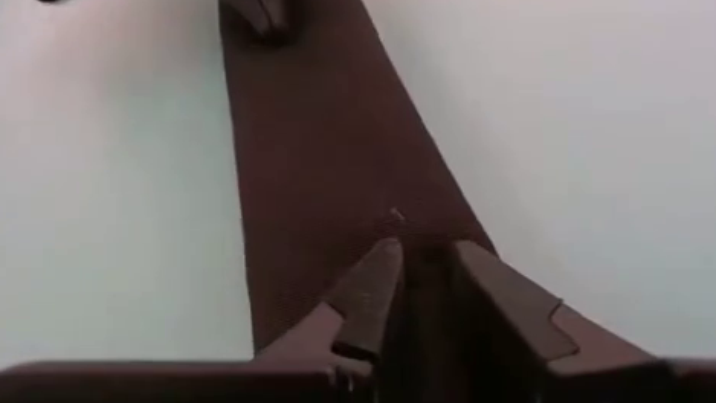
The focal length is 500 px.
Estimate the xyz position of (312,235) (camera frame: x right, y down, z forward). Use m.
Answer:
(-0.010, 0.008, 0.116)

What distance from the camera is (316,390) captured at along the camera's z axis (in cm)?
3.5

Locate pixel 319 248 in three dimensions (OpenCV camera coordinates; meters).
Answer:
(-0.009, 0.010, 0.114)

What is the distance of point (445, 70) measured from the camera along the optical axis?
0.186 m

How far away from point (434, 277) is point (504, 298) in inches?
1.00

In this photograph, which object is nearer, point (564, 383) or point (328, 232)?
point (564, 383)

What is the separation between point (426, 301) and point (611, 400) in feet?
0.173

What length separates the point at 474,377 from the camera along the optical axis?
8.6cm

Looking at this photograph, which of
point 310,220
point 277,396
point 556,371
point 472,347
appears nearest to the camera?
point 277,396

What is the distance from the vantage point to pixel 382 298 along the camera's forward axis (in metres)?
0.076

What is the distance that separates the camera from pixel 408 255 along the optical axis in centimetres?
10.5

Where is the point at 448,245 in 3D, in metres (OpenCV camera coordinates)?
(0.019, 0.009, 0.105)

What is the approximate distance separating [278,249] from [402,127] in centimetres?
4.7

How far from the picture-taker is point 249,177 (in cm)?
13.3

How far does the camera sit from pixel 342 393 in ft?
0.128

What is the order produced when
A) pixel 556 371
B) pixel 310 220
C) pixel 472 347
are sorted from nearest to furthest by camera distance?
pixel 556 371 → pixel 472 347 → pixel 310 220

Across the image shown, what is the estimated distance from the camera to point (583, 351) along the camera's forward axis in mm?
60

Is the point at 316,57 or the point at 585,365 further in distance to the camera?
the point at 316,57

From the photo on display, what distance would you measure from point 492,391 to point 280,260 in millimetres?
56

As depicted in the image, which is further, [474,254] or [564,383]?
[474,254]

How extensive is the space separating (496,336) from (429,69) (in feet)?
0.441

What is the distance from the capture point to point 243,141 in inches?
5.58
